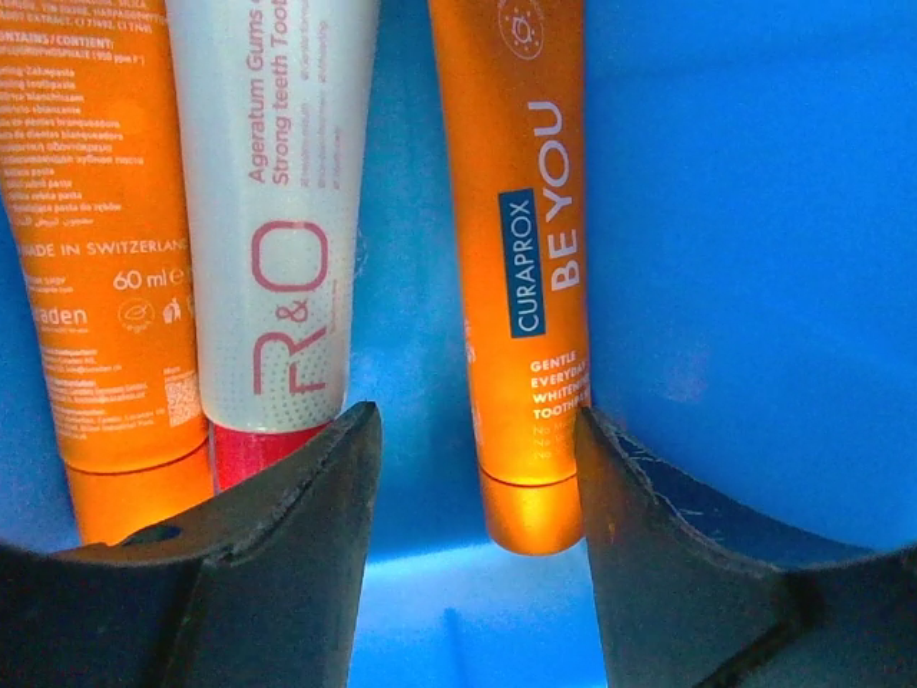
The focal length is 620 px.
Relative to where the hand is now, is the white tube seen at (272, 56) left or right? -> left
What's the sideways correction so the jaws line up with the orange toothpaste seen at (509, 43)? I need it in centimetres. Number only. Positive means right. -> 0.7
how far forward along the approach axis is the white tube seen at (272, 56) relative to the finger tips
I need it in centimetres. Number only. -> 3.4
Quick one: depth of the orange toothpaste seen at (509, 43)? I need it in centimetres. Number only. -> 11.8
